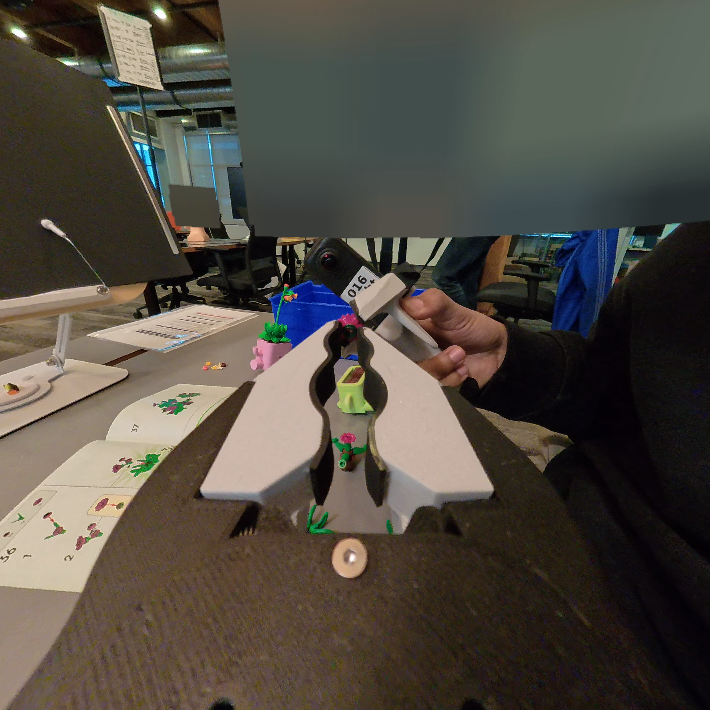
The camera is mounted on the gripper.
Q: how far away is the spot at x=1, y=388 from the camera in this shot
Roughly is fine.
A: 39 centimeters
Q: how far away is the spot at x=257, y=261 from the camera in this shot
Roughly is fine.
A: 237 centimeters
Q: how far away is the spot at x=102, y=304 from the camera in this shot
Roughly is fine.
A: 39 centimeters
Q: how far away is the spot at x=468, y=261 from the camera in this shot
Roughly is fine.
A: 200 centimeters
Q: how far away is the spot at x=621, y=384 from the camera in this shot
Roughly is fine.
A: 28 centimeters
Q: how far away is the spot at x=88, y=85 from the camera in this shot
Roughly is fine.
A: 41 centimeters
